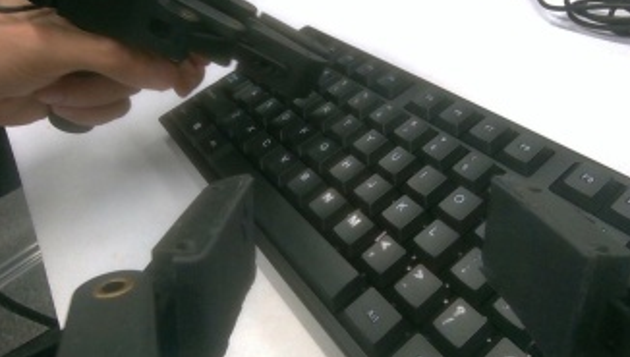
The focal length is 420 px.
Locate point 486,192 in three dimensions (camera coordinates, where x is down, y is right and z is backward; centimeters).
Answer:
(0.6, 7.2, -17.5)

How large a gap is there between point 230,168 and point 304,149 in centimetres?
4.1

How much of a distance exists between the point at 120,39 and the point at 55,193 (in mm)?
147

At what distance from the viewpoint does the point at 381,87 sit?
0.235 meters

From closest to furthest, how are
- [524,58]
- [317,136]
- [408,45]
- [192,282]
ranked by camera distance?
[192,282]
[317,136]
[524,58]
[408,45]

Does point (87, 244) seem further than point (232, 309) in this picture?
Yes

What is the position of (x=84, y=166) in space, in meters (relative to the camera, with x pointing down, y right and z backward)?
(-0.008, -0.157, -0.292)

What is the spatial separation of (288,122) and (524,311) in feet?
0.576

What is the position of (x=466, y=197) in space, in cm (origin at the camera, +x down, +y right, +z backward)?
(0.8, 6.3, -17.1)

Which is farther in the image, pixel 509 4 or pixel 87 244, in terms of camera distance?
pixel 509 4

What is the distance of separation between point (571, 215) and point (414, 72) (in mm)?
214

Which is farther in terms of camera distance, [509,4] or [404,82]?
[509,4]

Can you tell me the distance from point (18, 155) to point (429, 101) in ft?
0.995

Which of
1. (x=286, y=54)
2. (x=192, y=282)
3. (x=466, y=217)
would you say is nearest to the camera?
(x=192, y=282)

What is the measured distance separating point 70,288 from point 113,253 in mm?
26

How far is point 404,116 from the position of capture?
216mm

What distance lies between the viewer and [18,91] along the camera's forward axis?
20.7 centimetres

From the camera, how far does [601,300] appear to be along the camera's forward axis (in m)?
0.065

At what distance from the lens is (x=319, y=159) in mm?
210

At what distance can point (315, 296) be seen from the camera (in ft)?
0.545

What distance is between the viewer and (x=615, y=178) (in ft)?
0.523

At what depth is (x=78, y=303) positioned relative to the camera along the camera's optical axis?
0.063 meters

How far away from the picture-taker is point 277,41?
19.8 centimetres
